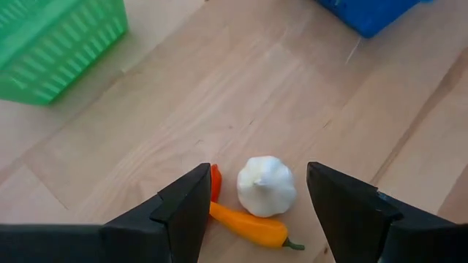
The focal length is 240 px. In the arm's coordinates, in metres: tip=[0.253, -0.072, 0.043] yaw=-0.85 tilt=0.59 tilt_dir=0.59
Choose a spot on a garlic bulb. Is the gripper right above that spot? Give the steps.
Garlic bulb: pixel (267, 193)
Spot straight below the gripper: (249, 178)
Gap right in the image ≈ 0.010 m
Gap up in the image ≈ -0.009 m
Image right, in the arm's axes = (cos(yaw), sin(yaw)) = (cos(-0.85), sin(-0.85)) = (0.660, -0.751)
Image up, in the arm's axes = (-sin(yaw), cos(yaw)) = (0.751, 0.660)
Move = gap right * image right + gap up * image up = 0.010 * (0.660, -0.751) + (-0.009) * (0.751, 0.660) = (0.000, -0.013) m
Goal = tip + move = (0.253, -0.072) + (0.000, -0.013) = (0.253, -0.085) m
Length of the move = sqrt(0.000^2 + (-0.013)^2) = 0.013 m
Lined up (within 0.02 m)? 0.013 < 0.02, so yes
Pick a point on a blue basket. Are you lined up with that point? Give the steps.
Blue basket: pixel (368, 14)
Spot straight below the gripper: (249, 178)
Gap right in the image ≈ 0.091 m
Gap up in the image ≈ 0.120 m
Image right, in the arm's axes = (cos(yaw), sin(yaw)) = (cos(-0.85), sin(-0.85)) = (0.660, -0.751)
Image up, in the arm's axes = (-sin(yaw), cos(yaw)) = (0.751, 0.660)
Move = gap right * image right + gap up * image up = 0.091 * (0.660, -0.751) + 0.120 * (0.751, 0.660) = (0.150, 0.011) m
Goal = tip + move = (0.253, -0.072) + (0.150, 0.011) = (0.403, -0.061) m
Length of the move = sqrt(0.150^2 + 0.011^2) = 0.150 m
Lined up (within 0.02 m)? 0.150 >= 0.02, so no
